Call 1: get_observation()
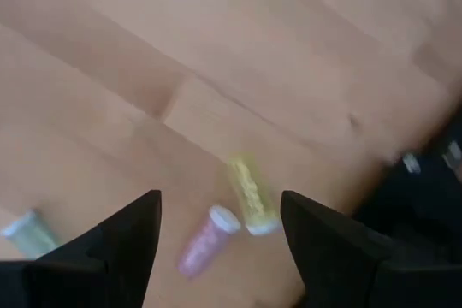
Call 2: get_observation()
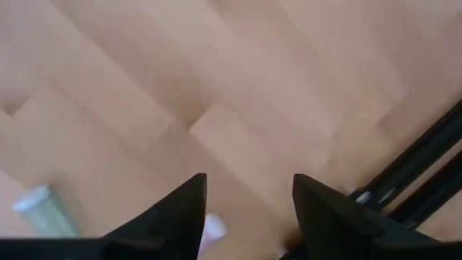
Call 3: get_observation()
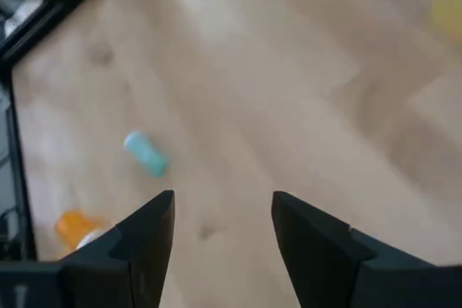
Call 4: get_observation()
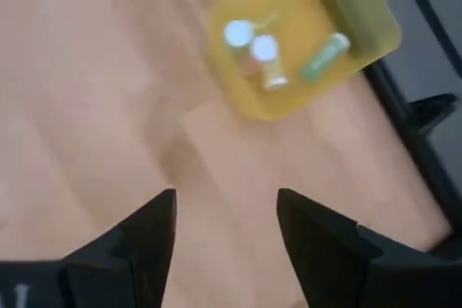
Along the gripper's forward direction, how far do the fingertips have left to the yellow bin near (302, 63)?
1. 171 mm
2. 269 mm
2
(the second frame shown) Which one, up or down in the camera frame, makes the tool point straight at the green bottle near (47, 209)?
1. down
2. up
1
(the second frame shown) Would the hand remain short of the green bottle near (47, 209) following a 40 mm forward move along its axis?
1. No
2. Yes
2
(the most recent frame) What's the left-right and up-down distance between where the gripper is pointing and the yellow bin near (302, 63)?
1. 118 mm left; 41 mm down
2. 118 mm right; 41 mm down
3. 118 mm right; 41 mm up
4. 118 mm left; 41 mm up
3
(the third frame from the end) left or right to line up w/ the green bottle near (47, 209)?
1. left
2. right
1
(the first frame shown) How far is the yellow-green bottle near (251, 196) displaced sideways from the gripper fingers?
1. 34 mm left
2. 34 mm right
2
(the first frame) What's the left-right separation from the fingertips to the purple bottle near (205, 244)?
5 mm left.
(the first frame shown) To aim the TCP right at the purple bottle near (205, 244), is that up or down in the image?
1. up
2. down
2
